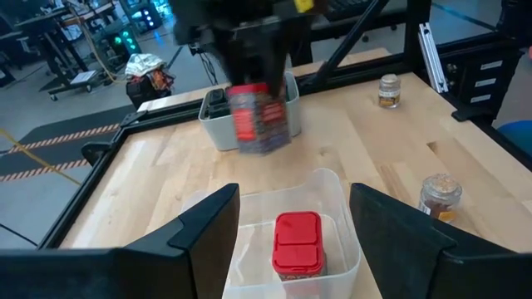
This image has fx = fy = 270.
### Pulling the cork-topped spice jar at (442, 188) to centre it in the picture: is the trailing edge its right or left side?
right

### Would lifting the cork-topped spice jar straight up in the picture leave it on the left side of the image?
no

